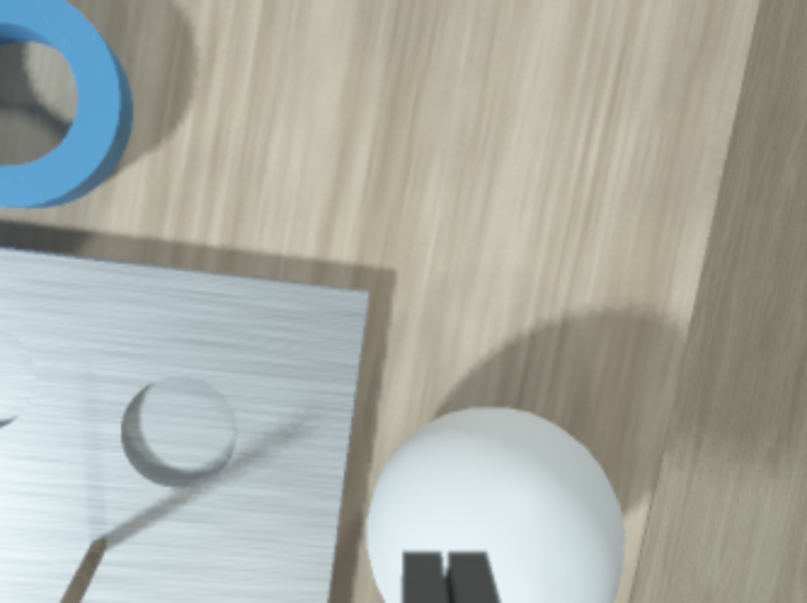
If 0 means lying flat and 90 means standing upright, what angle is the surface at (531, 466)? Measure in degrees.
approximately 50 deg
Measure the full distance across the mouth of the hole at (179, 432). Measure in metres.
approximately 0.029 m
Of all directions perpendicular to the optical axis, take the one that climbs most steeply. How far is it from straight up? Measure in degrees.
approximately 78 deg
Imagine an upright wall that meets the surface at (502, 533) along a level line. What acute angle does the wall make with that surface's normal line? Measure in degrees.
approximately 24 deg
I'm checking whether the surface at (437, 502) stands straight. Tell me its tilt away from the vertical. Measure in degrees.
approximately 38 deg
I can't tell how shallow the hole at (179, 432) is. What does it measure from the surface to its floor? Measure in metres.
approximately 0.005 m
